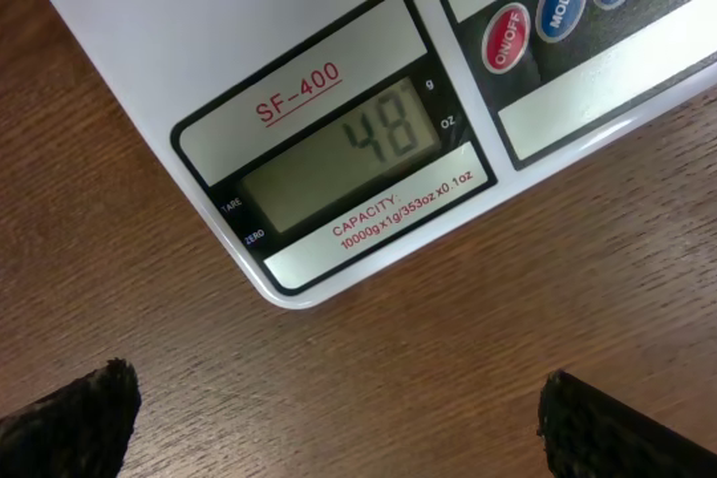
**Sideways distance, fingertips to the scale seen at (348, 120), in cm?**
right: 0.1

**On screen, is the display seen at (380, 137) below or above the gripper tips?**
above

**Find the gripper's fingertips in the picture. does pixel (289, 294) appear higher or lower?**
higher

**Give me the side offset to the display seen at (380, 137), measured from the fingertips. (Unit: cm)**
right: 0.9

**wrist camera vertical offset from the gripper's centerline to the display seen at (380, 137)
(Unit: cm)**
up: 4.7

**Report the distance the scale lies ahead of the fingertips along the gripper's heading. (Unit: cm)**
4.1

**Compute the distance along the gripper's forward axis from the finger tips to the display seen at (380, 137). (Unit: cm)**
4.1

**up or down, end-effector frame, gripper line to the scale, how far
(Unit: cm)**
up: 5.1

